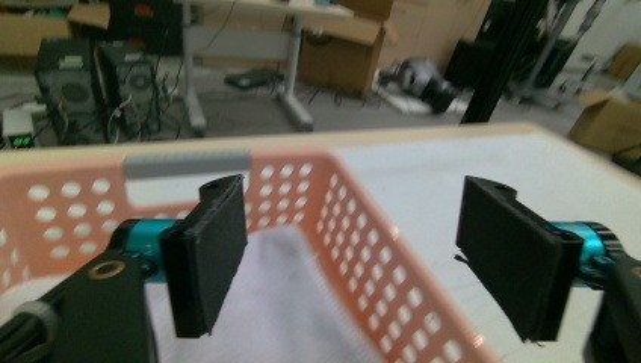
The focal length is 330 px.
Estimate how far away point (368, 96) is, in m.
2.47
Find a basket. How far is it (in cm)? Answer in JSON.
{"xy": [67, 203], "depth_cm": 19.7}
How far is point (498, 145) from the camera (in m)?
0.55
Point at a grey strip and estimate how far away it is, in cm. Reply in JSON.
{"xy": [145, 167], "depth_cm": 20.9}
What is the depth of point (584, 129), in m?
2.41
